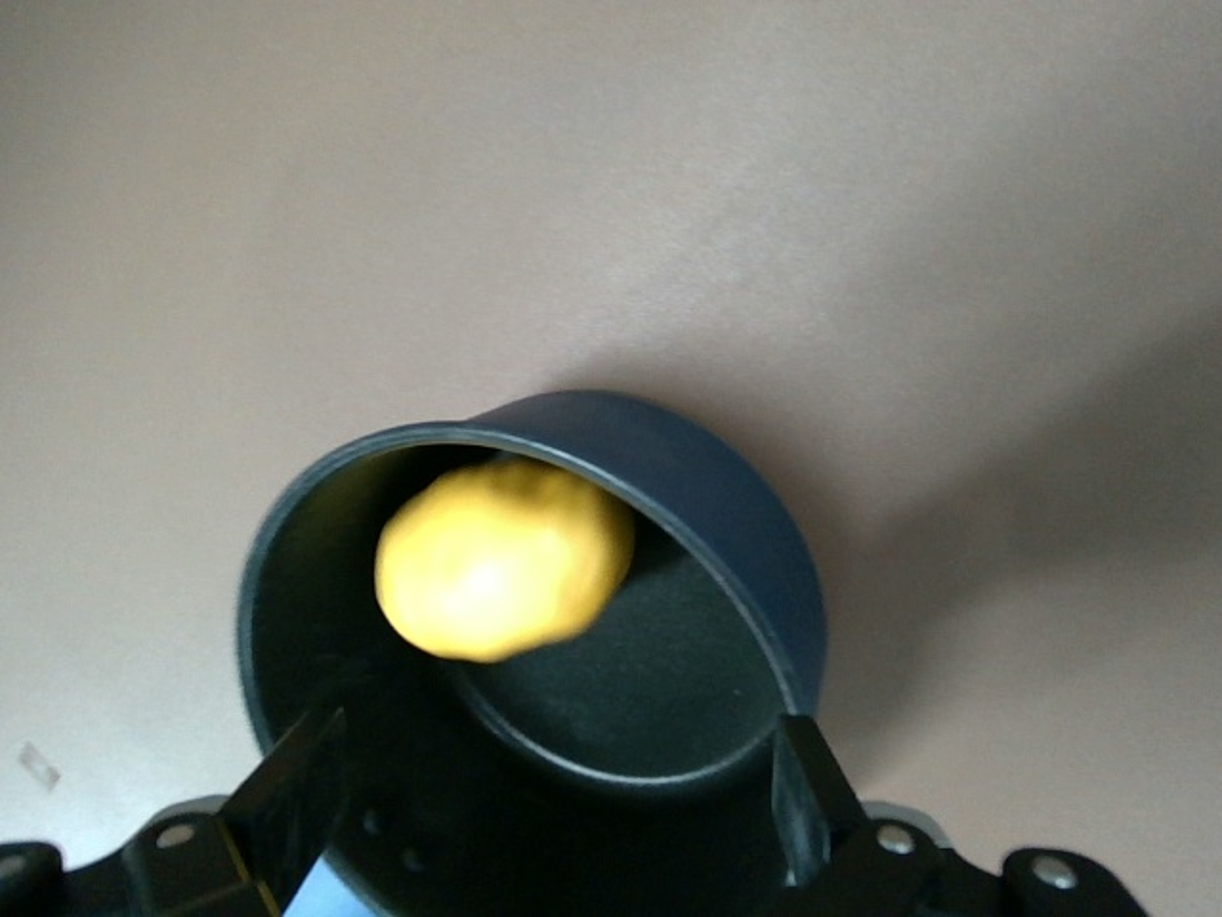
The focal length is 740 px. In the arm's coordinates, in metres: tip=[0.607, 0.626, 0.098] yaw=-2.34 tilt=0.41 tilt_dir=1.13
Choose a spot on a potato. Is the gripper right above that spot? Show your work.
Potato: pixel (503, 558)
Where the gripper would land: (689, 571)
Offset right in the picture ~ -0.039 m
Offset up in the picture ~ 0.021 m
Picture right, in the arm's axes = (cos(yaw), sin(yaw)) = (cos(-2.34), sin(-2.34)) = (-0.696, -0.718)
Picture up, in the arm's axes = (-sin(yaw), cos(yaw)) = (0.718, -0.696)
Move = offset right * picture right + offset up * picture up = -0.039 * (-0.696, -0.718) + 0.021 * (0.718, -0.696) = (0.042, 0.013) m
Goal = tip + move = (0.607, 0.626) + (0.042, 0.013) = (0.649, 0.639) m
Distance to move = sqrt(0.042**2 + 0.013**2) = 0.044 m
Lined up (within 0.02 m)? 0.044 >= 0.02, so no
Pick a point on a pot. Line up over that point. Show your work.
Pot: pixel (726, 518)
Where the gripper would land: (689, 571)
Offset right in the picture ~ 0.024 m
Offset up in the picture ~ 0.037 m
Picture right, in the arm's axes = (cos(yaw), sin(yaw)) = (cos(-2.34), sin(-2.34)) = (-0.696, -0.718)
Picture up, in the arm's axes = (-sin(yaw), cos(yaw)) = (0.718, -0.696)
Move = offset right * picture right + offset up * picture up = 0.024 * (-0.696, -0.718) + 0.037 * (0.718, -0.696) = (0.010, -0.043) m
Goal = tip + move = (0.607, 0.626) + (0.010, -0.043) = (0.617, 0.583) m
Distance to move = sqrt(0.010**2 + (-0.043)**2) = 0.044 m
Lined up to begin with (within 0.02 m)? 0.044 >= 0.02, so no
